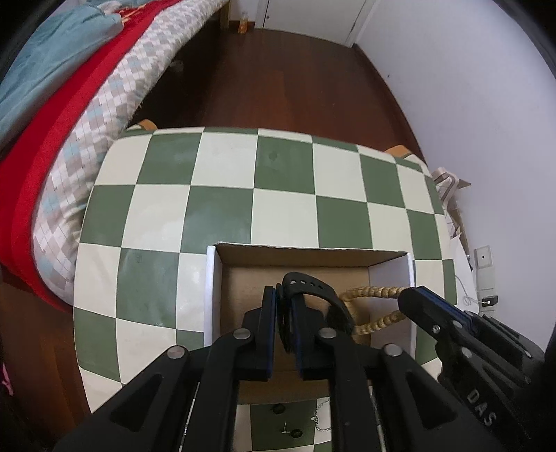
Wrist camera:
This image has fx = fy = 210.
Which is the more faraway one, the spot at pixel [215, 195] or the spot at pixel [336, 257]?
I think the spot at pixel [215, 195].
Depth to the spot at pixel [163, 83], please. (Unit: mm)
Roughly 812 millimeters from the viewpoint.
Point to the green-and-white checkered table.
[222, 205]
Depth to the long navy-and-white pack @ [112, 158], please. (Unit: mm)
The camera can't see the long navy-and-white pack from here.
